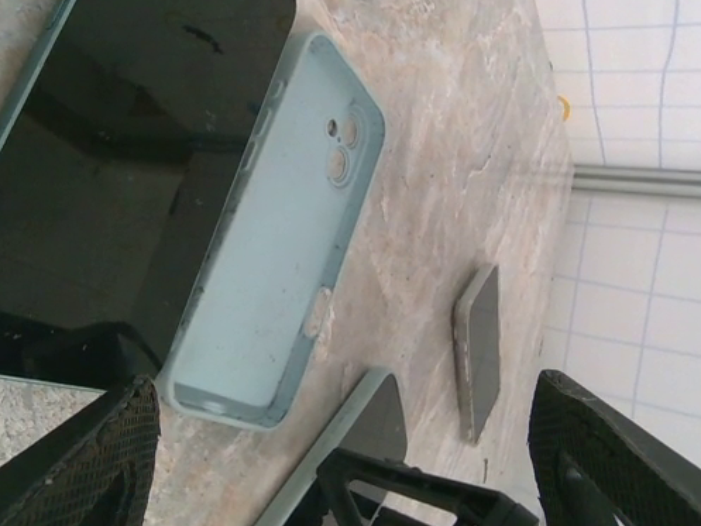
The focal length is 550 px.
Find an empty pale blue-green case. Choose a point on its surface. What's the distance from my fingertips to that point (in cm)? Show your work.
Where the fingertips would meet: at (344, 403), depth ~ 9.6 cm
Empty pale blue-green case: at (268, 253), depth ~ 21.5 cm
Forward = object depth - fingertip depth = 21.5 - 9.6 = 11.9 cm
Right of the fingertips ~ -2.8 cm
Down from the fingertips ~ -1.7 cm
Distance = sqrt(forward**2 + right**2 + down**2) = sqrt(11.9**2 + (-2.8)**2 + (-1.7)**2) = 12.3 cm
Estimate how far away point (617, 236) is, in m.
0.783
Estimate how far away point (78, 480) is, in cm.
6.9
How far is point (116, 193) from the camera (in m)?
0.147
